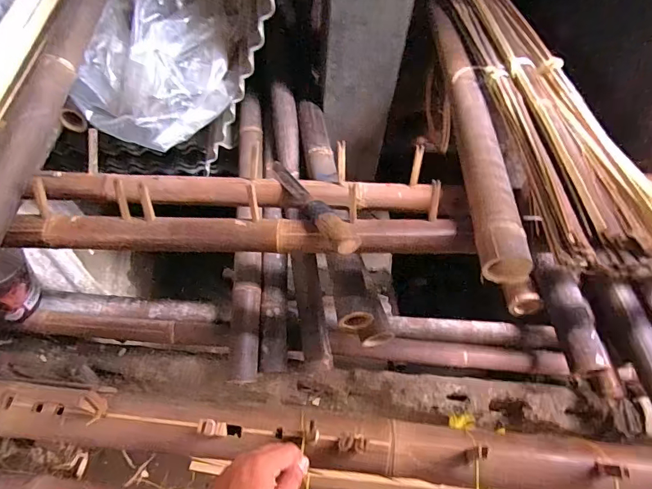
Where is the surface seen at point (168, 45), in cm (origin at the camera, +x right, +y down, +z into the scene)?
(-36.7, -46.4, 100.8)

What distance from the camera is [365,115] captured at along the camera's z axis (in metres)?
1.277

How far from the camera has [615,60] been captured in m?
1.243

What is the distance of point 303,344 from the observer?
1.157 meters

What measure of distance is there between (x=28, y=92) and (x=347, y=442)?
2.864 ft

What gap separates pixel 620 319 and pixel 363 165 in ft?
2.717

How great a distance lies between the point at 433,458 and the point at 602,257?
395 millimetres

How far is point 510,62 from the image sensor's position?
35.46 inches

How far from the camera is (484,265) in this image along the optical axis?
66.0 cm

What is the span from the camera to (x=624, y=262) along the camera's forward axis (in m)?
0.647

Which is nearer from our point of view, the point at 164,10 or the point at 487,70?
the point at 487,70

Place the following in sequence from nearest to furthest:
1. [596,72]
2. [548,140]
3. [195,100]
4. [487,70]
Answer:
[548,140] → [487,70] → [195,100] → [596,72]

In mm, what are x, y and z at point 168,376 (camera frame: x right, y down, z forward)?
(-443, 371, 1205)

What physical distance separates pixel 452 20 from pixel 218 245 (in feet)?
2.525

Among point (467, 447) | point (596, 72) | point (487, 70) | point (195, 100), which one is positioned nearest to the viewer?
point (467, 447)

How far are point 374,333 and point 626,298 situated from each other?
2.185 ft

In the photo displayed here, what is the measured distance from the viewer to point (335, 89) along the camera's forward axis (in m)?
1.218

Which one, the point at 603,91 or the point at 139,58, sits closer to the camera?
the point at 139,58

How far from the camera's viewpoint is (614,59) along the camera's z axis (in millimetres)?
1243

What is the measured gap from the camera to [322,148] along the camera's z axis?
3.724 feet

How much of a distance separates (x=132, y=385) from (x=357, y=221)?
34.95 inches

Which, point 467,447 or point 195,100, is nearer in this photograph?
point 467,447

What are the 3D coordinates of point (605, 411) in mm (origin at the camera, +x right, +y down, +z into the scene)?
(762, 456, 1174)
